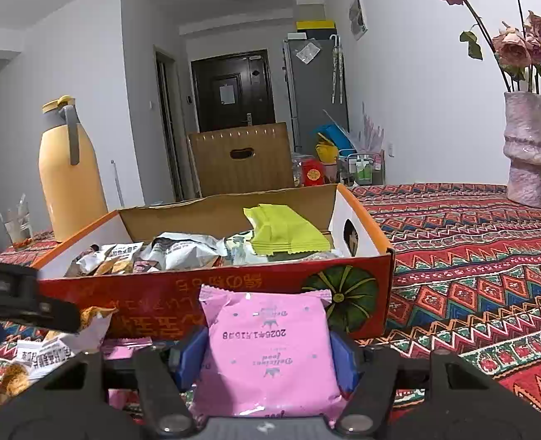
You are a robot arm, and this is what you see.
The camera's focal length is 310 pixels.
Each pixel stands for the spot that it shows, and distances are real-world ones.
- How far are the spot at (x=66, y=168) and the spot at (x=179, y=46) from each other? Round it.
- approx. 4.3 m
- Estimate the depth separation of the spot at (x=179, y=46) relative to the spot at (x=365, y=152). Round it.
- approx. 1.6 m
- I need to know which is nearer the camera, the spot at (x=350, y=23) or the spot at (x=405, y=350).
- the spot at (x=405, y=350)
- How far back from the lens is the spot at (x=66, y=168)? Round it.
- approx. 0.5 m
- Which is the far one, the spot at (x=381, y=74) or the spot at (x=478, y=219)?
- the spot at (x=381, y=74)
